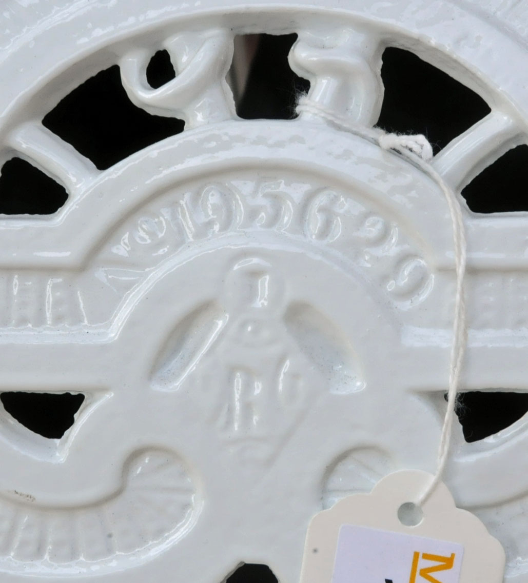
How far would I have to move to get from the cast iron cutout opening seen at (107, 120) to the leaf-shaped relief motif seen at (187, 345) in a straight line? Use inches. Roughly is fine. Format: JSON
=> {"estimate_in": 2}
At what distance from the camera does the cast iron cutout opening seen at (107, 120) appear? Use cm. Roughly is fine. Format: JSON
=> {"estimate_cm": 23}
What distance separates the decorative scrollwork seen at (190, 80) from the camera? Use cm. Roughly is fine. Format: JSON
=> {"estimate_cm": 20}
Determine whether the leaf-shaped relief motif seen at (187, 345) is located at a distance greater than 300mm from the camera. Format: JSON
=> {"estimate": false}
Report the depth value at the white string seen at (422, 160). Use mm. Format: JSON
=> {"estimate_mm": 193}
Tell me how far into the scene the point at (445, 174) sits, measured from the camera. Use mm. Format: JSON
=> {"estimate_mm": 197}
